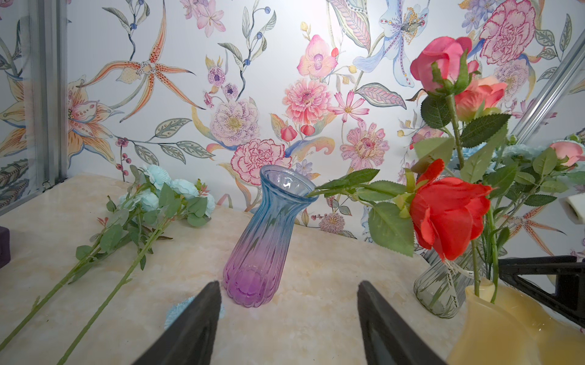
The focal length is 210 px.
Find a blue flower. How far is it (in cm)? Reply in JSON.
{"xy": [157, 174], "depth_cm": 41.3}
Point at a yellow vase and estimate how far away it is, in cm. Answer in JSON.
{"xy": [510, 333], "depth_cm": 19.4}
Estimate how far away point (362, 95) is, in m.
0.538
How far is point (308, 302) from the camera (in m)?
0.410
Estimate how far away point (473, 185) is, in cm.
17.0
